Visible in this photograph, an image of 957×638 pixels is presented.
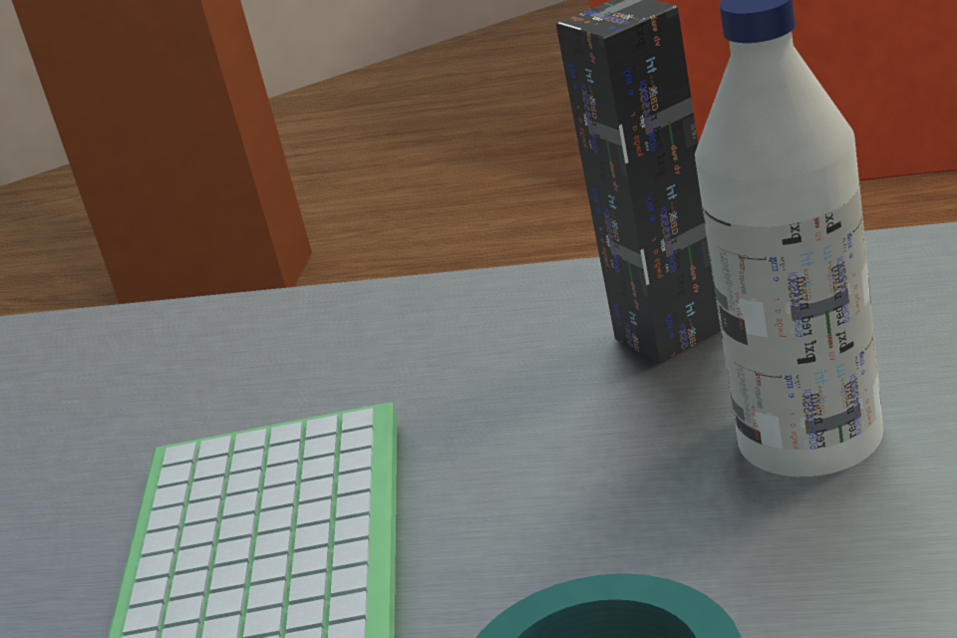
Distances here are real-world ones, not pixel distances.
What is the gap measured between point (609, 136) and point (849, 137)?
0.15m

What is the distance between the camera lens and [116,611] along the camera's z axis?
0.74 metres

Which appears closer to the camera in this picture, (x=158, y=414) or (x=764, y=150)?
(x=764, y=150)

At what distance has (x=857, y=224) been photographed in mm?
707

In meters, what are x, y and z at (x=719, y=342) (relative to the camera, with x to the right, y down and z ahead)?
(0.128, 0.012, 0.869)

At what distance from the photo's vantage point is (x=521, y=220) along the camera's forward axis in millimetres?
2733

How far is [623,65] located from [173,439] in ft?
1.06

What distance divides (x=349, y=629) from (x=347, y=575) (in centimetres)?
3.8

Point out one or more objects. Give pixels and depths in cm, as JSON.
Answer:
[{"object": "bottle", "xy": [788, 254], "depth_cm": 69.5}]

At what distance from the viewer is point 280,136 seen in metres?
3.30

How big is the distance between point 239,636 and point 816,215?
30.7cm

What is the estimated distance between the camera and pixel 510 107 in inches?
125.27

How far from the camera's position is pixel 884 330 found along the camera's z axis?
846mm

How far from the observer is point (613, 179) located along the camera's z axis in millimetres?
821

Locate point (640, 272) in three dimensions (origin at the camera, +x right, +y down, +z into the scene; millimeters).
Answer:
(83, -24, 838)

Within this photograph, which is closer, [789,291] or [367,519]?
[789,291]

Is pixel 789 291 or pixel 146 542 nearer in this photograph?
pixel 789 291

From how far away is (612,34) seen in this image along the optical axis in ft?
2.55
